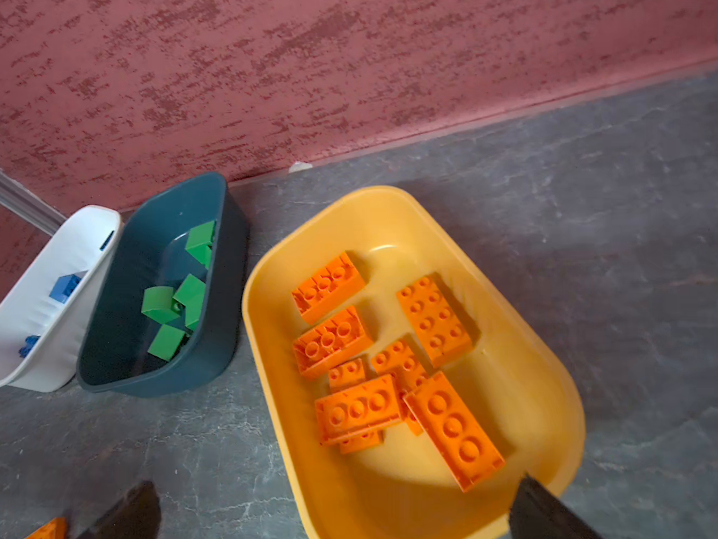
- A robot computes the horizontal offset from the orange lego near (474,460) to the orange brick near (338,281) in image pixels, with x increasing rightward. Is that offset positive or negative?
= negative
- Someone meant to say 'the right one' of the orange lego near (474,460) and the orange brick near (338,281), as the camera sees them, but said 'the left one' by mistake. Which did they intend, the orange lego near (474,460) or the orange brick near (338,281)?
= the orange lego
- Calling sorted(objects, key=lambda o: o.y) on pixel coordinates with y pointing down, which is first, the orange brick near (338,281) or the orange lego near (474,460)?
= the orange brick
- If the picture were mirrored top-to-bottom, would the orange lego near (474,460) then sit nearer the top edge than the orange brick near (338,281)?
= yes
